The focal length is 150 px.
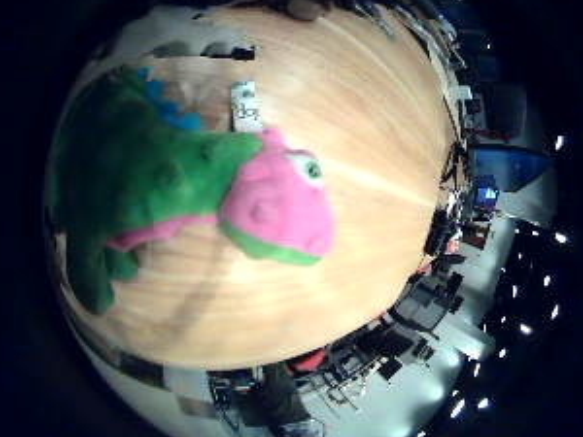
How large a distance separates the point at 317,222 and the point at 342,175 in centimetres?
8.2

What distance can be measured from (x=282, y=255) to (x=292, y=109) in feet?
0.337

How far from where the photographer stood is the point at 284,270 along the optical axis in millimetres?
141

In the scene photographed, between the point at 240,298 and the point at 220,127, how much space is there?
146mm

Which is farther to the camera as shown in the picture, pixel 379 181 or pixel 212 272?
pixel 379 181

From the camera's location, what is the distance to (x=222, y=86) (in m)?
0.069

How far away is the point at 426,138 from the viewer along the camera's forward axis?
18.0cm

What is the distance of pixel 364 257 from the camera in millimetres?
189

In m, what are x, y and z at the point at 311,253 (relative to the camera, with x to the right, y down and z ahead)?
(0.011, 0.019, 0.079)

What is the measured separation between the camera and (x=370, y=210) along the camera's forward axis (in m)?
0.163

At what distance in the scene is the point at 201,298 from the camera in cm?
11.6

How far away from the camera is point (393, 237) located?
21.2 cm

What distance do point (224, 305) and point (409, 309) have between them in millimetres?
5114

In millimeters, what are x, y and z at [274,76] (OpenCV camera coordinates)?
(-16, -105, 78)

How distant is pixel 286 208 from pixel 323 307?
0.194 meters

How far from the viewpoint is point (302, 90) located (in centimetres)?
8.9

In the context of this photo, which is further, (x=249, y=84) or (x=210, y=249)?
(x=210, y=249)

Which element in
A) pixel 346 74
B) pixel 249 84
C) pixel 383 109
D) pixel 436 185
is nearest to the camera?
pixel 249 84

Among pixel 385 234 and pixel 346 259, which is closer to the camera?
pixel 346 259

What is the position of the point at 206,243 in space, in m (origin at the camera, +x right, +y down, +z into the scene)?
(-0.065, 0.020, 0.104)

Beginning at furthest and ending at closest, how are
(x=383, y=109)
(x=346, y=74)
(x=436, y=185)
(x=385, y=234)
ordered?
(x=436, y=185) → (x=385, y=234) → (x=383, y=109) → (x=346, y=74)

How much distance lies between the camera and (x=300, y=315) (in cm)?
17.7

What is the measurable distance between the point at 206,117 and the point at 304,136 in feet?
0.239
